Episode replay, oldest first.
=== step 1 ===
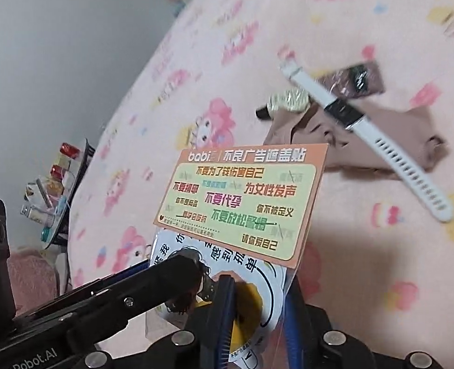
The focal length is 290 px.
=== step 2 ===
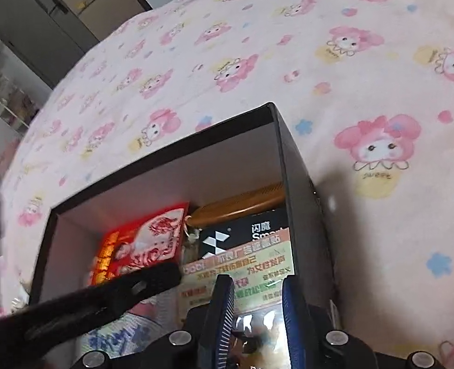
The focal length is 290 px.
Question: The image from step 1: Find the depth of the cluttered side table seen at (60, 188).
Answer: about 50.3 in

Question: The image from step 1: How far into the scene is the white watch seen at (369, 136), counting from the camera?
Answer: about 8.3 in

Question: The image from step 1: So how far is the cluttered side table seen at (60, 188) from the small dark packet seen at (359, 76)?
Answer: about 55.7 in

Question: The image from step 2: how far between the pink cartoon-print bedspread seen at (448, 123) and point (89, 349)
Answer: about 17.1 in

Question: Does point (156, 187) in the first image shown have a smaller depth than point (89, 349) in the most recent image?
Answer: no

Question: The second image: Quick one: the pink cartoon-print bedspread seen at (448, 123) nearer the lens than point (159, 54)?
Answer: yes

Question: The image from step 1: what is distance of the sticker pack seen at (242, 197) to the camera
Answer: about 5.3 in

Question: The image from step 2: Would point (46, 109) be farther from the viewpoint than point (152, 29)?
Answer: yes

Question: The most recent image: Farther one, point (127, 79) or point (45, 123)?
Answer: point (45, 123)

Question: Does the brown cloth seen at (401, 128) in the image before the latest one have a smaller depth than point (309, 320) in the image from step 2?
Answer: no

